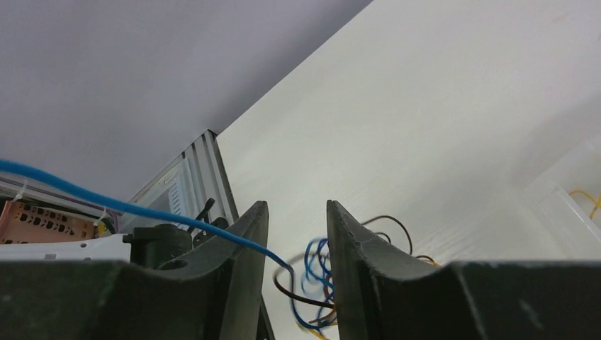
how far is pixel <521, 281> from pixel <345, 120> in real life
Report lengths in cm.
Best guess: 41.4cm.
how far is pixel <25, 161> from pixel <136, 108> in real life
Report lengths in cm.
Best guess: 21.0cm.
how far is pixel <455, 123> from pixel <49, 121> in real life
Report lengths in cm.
Best guess: 60.8cm.
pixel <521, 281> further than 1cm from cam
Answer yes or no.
Yes.
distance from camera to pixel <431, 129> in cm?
35.8cm.
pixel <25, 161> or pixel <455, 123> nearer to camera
pixel <455, 123>
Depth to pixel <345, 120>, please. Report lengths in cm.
Estimated at 43.6cm.
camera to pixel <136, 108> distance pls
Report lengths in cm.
Close to 54.0cm.
